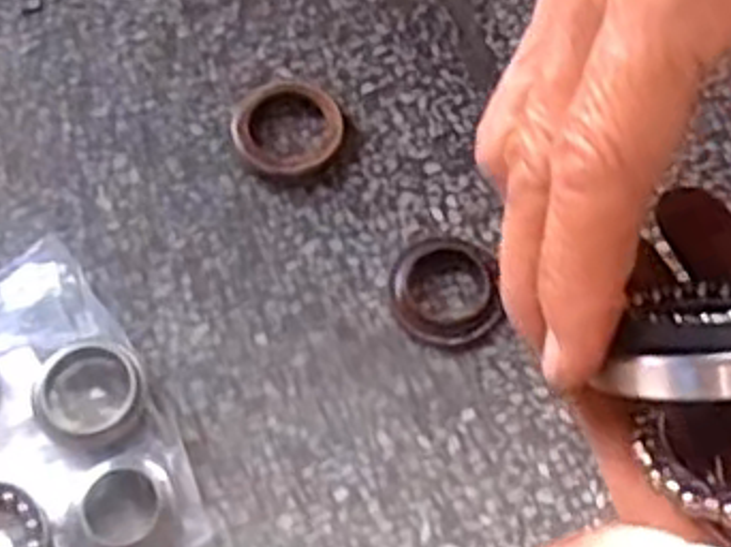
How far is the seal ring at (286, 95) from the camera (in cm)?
50.7
